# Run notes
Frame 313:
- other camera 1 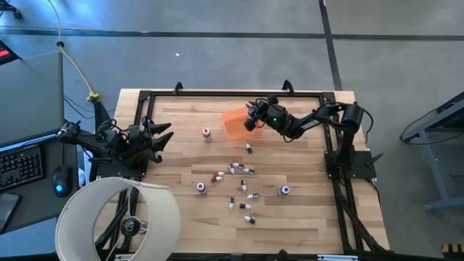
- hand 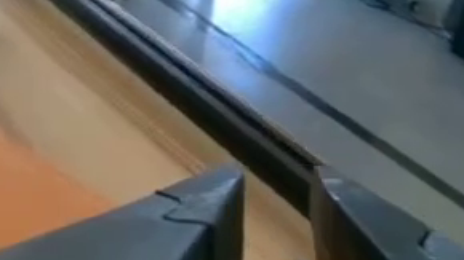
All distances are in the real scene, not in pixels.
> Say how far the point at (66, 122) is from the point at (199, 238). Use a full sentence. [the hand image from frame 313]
distance from the point at (66, 122) to the point at (199, 238) is roughly 22.5 cm
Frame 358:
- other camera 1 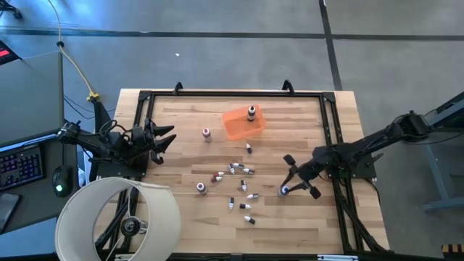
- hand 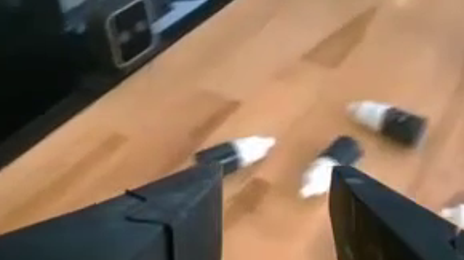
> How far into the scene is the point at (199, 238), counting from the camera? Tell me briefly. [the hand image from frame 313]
The camera depth at the point at (199, 238) is 7.2 cm.
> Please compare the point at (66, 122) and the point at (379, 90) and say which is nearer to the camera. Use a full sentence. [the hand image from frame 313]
Of the point at (66, 122) and the point at (379, 90), the camera is closer to the point at (66, 122).
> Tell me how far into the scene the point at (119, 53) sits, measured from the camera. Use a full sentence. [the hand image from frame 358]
The z-distance from the camera to the point at (119, 53) is 37.0 cm.
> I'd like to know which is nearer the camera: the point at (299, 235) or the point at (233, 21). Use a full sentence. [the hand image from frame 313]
Comparing the point at (299, 235) and the point at (233, 21), the smaller distance from the camera belongs to the point at (299, 235).
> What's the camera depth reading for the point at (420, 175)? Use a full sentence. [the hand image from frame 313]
By my estimate, the point at (420, 175) is 167.7 cm from the camera.
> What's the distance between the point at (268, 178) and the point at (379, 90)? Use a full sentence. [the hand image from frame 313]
The distance separating the point at (268, 178) and the point at (379, 90) is roughly 190.1 cm.
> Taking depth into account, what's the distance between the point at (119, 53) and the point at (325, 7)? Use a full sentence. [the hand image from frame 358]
The segment joining the point at (119, 53) and the point at (325, 7) has a length of 19.2 cm.
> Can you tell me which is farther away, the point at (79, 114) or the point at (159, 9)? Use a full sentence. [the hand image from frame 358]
Of the point at (79, 114) and the point at (159, 9), the more distant from the viewpoint is the point at (159, 9).
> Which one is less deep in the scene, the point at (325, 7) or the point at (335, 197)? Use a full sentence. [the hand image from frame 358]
Of the point at (335, 197) and the point at (325, 7), the one nearer the lens is the point at (335, 197).
